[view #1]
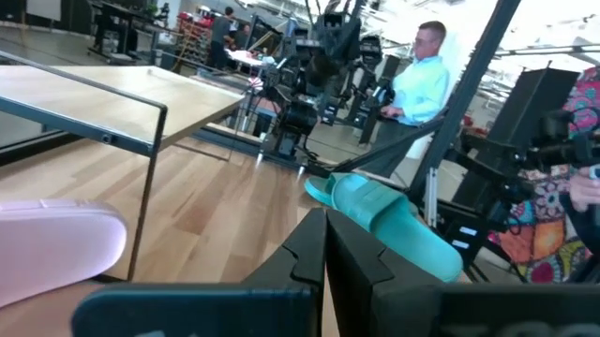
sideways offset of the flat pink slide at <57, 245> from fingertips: left 7.6 in
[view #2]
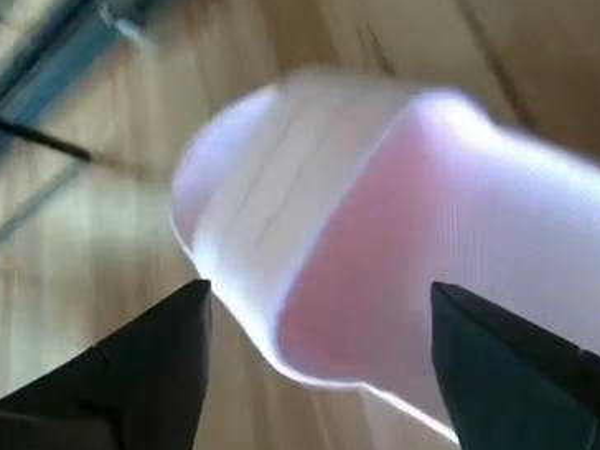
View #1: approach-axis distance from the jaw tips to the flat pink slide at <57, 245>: 3.7 in
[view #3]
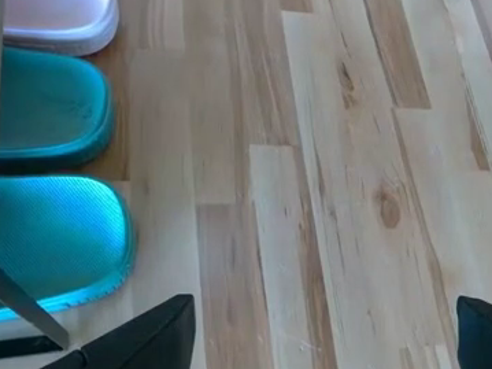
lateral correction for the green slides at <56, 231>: left 5.9 in
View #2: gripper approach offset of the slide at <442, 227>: 2.5 in
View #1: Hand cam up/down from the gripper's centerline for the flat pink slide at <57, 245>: down
